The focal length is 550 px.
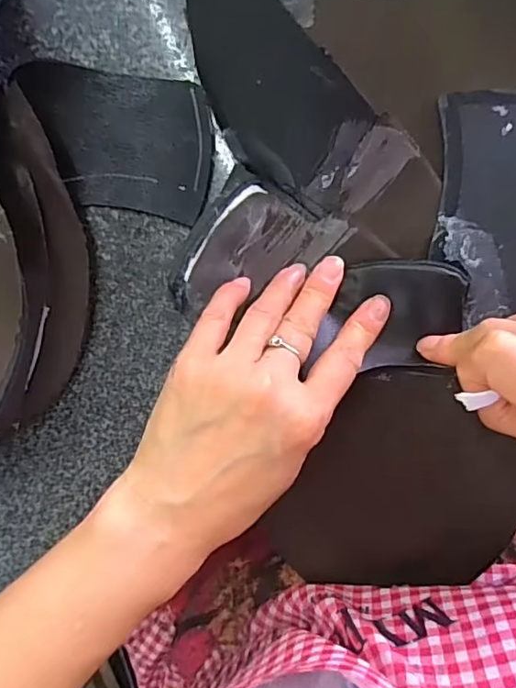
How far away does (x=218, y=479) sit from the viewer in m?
0.229

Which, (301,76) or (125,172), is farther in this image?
(125,172)

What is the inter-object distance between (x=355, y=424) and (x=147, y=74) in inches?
8.71

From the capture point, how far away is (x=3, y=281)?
25.1 centimetres

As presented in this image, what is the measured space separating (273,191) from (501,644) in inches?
8.97

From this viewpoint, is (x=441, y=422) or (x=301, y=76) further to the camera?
(x=441, y=422)

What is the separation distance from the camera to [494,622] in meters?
0.212

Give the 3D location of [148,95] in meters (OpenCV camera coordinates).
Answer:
(-0.058, -0.134, 0.301)

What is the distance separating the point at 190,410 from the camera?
0.234 m

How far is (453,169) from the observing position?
10.88 inches

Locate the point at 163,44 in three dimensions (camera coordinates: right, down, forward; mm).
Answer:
(-51, -164, 305)

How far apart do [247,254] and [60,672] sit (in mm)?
205

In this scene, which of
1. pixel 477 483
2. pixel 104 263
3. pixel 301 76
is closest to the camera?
pixel 301 76

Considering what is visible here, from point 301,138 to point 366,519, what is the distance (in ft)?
0.640

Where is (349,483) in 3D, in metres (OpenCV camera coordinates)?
(0.048, 0.073, 0.282)

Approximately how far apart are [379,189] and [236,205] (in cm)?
7.4

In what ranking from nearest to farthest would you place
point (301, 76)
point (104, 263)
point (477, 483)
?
point (301, 76) < point (477, 483) < point (104, 263)

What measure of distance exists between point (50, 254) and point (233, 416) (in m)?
0.138

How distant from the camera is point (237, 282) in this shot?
0.276 m

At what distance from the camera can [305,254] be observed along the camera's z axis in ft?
0.955

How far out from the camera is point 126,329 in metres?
0.306

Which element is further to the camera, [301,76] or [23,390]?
[23,390]

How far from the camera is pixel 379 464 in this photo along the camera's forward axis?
0.928 feet
